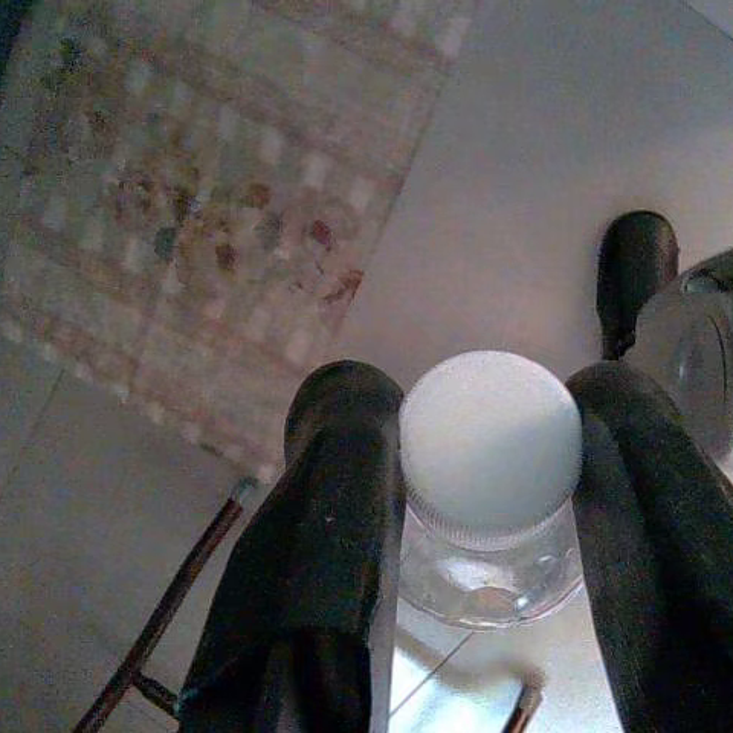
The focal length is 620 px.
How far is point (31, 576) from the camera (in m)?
0.860
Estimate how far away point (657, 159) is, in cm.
55.8
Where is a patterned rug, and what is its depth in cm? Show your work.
Pixel: (219, 159)
Opposite edges: (41, 100), (376, 242)
Span in pixels = sqrt((376 - 41)^2 + (242 - 100)^2) = 364 px
True span: about 40.8 cm
Distance = focal length * true span / span in pixels = 620 * 40.8 / 364 = 69.5 cm
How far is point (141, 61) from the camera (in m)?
0.638
